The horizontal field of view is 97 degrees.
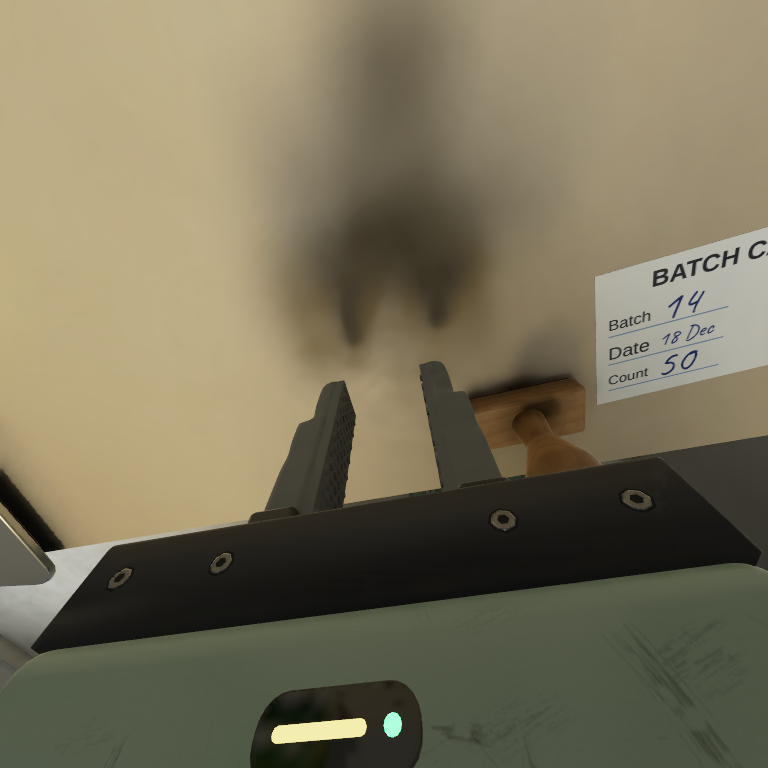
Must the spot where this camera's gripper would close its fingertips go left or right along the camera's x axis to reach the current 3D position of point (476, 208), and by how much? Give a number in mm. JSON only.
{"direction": "right", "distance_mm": 40}

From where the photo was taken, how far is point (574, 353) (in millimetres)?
184

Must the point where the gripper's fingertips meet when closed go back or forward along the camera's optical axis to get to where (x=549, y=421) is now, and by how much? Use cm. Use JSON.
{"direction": "forward", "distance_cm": 3.1}

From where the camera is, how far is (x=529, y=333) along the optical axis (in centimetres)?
17.8

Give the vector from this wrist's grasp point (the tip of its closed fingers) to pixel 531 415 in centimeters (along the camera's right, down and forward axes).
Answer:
(7.6, 1.3, 2.4)

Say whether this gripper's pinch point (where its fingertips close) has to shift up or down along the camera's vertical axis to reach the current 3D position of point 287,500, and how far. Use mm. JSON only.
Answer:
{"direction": "down", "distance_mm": 28}

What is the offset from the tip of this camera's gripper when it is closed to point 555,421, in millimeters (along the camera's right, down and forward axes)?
(92, 17, 31)

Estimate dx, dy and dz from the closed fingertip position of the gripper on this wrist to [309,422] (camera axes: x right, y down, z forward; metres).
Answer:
(-0.028, 0.011, -0.030)

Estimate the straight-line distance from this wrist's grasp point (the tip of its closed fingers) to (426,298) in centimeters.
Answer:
5.3

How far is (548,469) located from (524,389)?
0.195ft

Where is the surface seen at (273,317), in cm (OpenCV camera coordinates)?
(-5.7, -3.4, 17.6)

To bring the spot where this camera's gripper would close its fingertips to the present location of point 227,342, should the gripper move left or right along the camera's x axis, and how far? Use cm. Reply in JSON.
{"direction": "left", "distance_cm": 8.5}

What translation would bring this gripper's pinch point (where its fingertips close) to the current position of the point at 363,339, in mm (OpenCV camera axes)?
(-12, -27, 28)

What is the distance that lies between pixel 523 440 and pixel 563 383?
40 mm

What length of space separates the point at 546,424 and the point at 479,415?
3.3cm

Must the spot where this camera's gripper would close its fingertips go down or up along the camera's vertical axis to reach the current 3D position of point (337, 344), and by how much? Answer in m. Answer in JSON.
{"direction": "up", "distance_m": 0.024}

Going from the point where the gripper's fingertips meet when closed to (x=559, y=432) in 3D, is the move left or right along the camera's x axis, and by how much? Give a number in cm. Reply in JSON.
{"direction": "right", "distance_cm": 9.6}

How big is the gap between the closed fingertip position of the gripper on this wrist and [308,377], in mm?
59

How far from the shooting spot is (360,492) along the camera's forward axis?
233 millimetres

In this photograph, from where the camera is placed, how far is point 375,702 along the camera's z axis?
0.038 m
